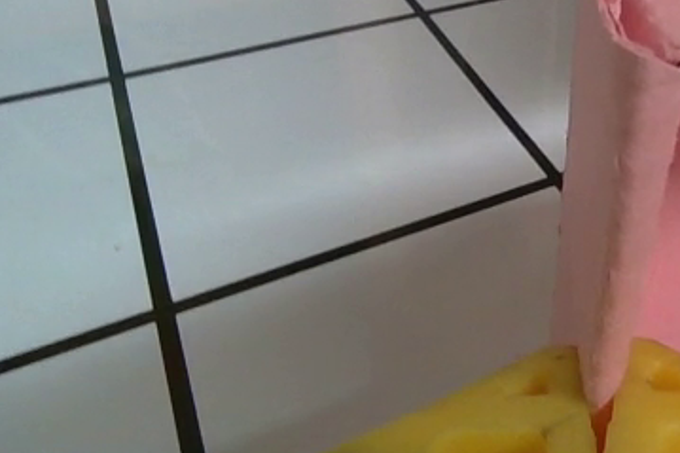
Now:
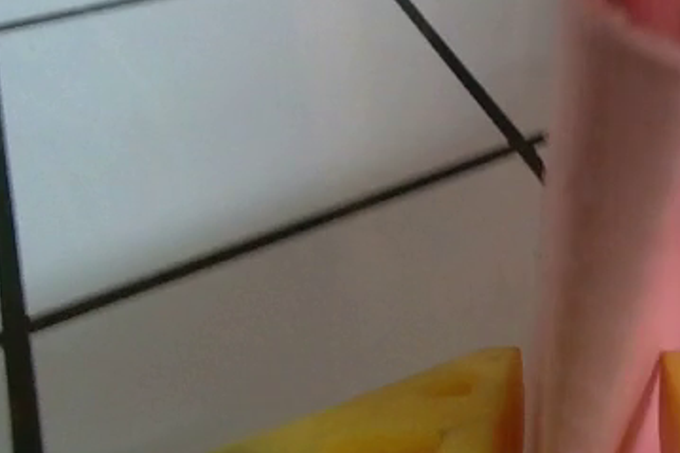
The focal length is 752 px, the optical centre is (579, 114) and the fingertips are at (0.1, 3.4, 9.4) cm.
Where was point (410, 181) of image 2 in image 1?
[464, 206]
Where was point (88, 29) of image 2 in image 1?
[197, 76]
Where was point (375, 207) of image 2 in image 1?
[436, 227]
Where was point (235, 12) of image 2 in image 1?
[319, 64]
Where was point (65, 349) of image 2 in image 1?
[202, 330]
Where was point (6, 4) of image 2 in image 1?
[131, 56]
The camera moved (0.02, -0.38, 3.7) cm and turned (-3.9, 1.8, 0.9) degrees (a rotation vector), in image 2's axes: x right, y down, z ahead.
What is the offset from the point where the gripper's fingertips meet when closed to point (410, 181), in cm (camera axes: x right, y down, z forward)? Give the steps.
In image 1: (464, 206)
Lens distortion: small
With the camera's turn undone = (464, 206) rotated by (3.9, -1.8, -0.9) degrees = (442, 157)
Parallax in x = 442 - 410 = 32 px
Pixels from centre = 442 - 579 = -137 px
Depth = (focal length * move right - pixels from centre * move ahead) / parallax = (752 * 0.02 - (-137) * 3.7) / 32 = (15.04 - (-506.9)) / 32 = 521.94 / 32 = 16.3 cm
Right of the camera = (x - centre x) * depth / focal length = (410 - 579) * 16.3 / 752 = -3.7 cm
Down from the camera = (y - centre y) * depth / focal length = (181 - 114) * 16.3 / 752 = 1.5 cm
Offset = (right, down, depth) - fingertips = (-3.7, 1.5, 16.3) - (0.1, 3.4, 9.4) = (-3.8, -1.9, 6.9) cm
If I closed now, would that point be between the fingertips? no
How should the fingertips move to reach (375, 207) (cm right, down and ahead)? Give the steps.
In image 1: (436, 227)
Lens distortion: small
With the camera's turn undone = (436, 227) rotated by (3.9, -1.8, -0.9) degrees = (414, 178)
Parallax in x = 414 - 375 = 39 px
Pixels from centre = 414 - 579 = -165 px
Depth = (focal length * move right - pixels from centre * move ahead) / parallax = (752 * 0.02 - (-165) * 3.7) / 39 = (15.04 - (-610.5)) / 39 = 625.54 / 39 = 16.0 cm
Right of the camera = (x - centre x) * depth / focal length = (375 - 579) * 16.0 / 752 = -4.3 cm
Down from the camera = (y - centre y) * depth / focal length = (207 - 114) * 16.0 / 752 = 2.0 cm
Offset = (right, down, depth) - fingertips = (-4.3, 2.0, 16.0) - (0.1, 3.4, 9.4) = (-4.4, -1.4, 6.6) cm
If I closed now, would that point be between the fingertips? no
